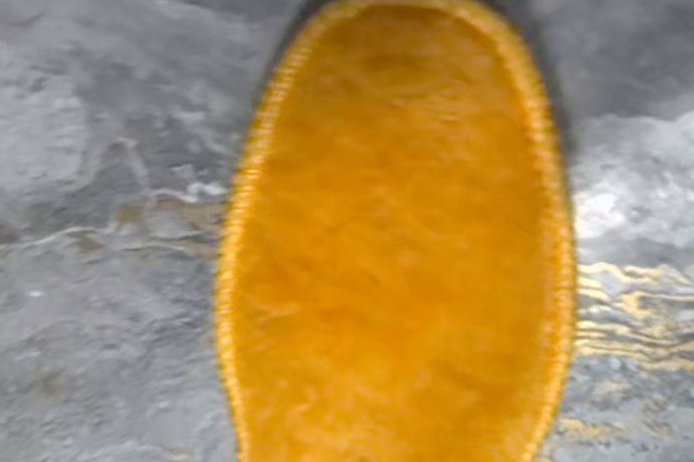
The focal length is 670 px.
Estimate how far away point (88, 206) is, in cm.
15.2
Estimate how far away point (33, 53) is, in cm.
14.0
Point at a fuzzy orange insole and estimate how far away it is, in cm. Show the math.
Pixel: (395, 315)
Endpoints: (221, 369), (565, 369)
Size in the image = 565 - 221 = 344 px
Physical size ≈ 7.8 cm
Distance = focal length × physical size / size in the image = 670 × 7.8 / 344 = 15.2 cm
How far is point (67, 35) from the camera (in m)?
0.137
